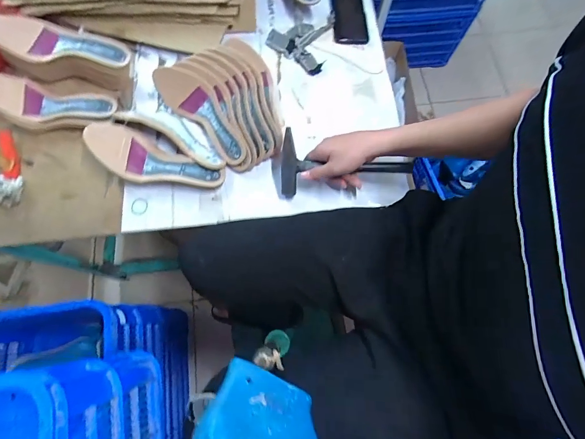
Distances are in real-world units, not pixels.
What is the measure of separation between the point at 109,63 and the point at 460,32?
63.64 inches

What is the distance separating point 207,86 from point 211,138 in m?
0.10

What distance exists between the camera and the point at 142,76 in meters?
0.73

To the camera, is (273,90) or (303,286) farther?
(273,90)

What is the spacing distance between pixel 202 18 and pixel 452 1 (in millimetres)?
1200

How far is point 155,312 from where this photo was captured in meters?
0.97

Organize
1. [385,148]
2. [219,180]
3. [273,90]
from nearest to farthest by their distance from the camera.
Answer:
[385,148] → [219,180] → [273,90]

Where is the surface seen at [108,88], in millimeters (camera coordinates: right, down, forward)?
(-393, -280, 686)

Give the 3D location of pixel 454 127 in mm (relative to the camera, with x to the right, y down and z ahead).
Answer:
(246, -139, 490)

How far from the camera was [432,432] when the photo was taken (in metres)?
0.43

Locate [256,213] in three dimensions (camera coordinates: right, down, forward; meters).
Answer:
(-0.068, -0.011, 0.607)

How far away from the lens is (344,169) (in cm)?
54.3

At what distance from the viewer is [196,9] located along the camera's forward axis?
69.5 cm

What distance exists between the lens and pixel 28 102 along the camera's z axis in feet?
2.10

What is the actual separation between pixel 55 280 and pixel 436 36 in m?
2.09

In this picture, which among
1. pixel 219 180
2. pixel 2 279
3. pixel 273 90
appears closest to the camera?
pixel 219 180

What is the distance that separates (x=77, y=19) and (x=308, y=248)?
2.318 ft

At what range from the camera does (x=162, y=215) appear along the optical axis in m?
0.60

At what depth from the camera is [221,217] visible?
23.74 inches

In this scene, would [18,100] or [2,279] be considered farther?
[2,279]

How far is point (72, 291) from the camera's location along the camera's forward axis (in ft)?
4.86

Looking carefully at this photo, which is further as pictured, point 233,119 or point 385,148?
point 233,119

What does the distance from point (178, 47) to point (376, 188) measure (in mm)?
581
